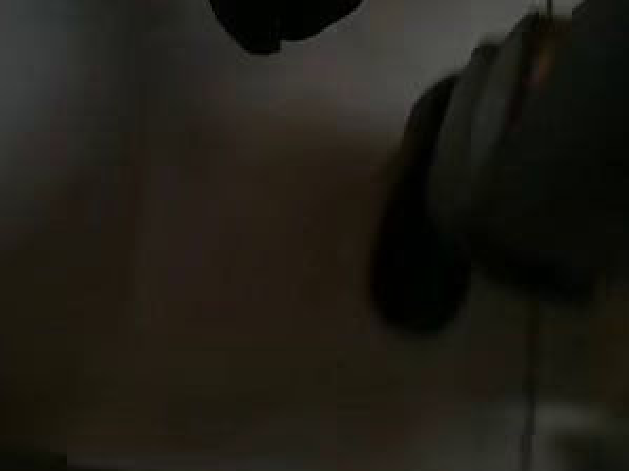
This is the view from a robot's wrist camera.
Query: depth of the point at (150, 202)
Use centimetres.
Result: 60.2 centimetres
Query: Range to the point at (442, 461) in centimetres?
Result: 58.8 centimetres
Query: Estimate how far from the lens the point at (348, 223) is. Use centimetres.
Result: 59.9 centimetres
